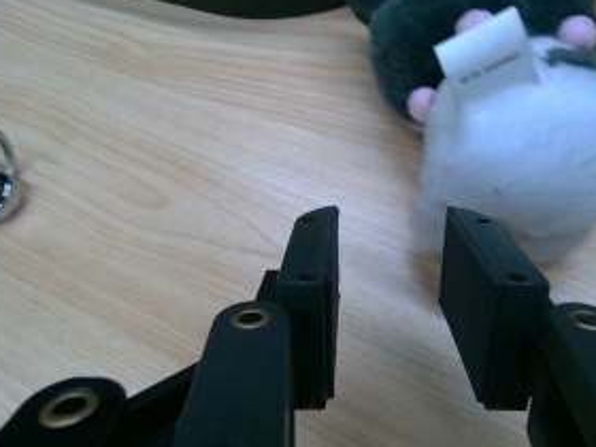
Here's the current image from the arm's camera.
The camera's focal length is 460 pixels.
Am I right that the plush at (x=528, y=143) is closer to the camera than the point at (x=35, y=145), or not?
Yes
